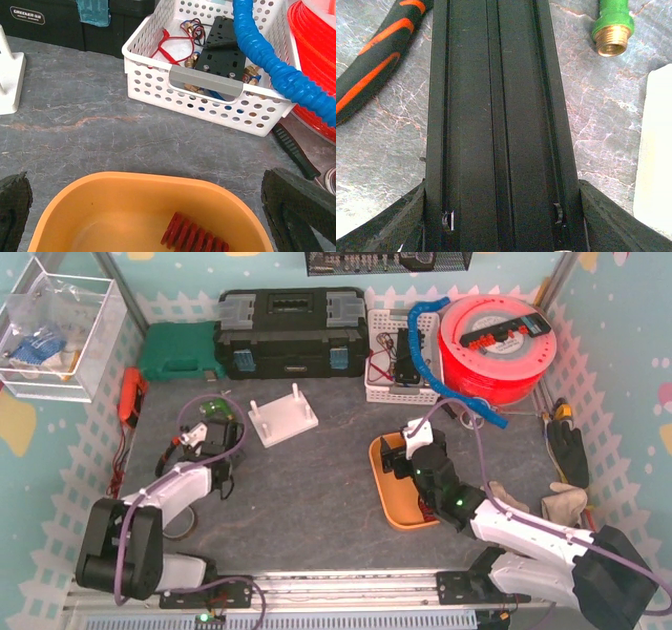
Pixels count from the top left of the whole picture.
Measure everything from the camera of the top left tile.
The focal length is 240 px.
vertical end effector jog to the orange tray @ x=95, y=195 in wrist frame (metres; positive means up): -0.089
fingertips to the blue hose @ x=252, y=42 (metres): 0.243
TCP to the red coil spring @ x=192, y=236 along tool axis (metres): 0.056
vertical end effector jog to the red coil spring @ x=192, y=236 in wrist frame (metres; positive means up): -0.116
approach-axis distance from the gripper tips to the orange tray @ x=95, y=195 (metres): 0.073
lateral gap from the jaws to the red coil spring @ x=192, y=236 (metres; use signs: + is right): 0.043
